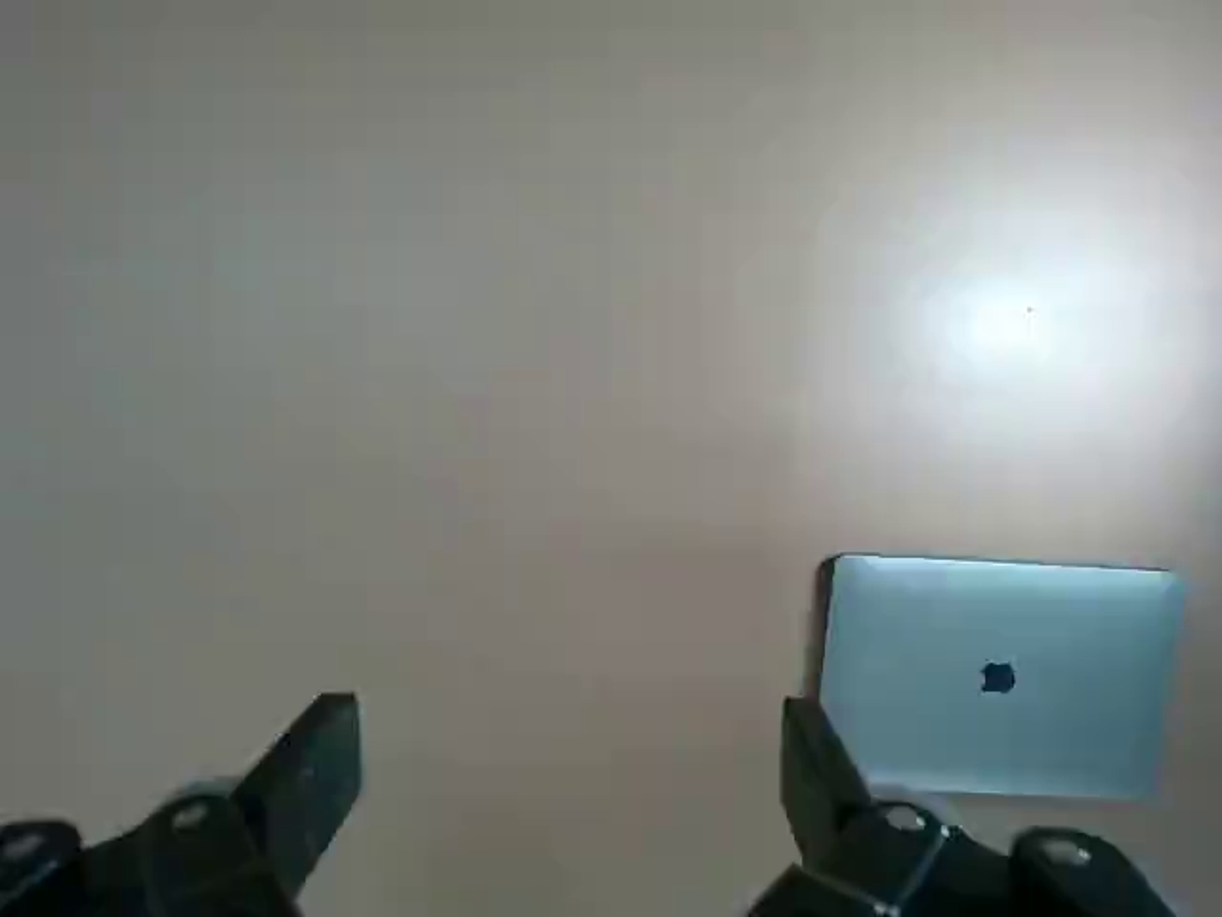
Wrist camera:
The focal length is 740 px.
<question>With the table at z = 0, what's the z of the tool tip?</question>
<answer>Approximately 453 mm.</answer>
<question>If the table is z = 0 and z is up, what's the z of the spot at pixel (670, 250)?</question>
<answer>Approximately 0 mm.</answer>
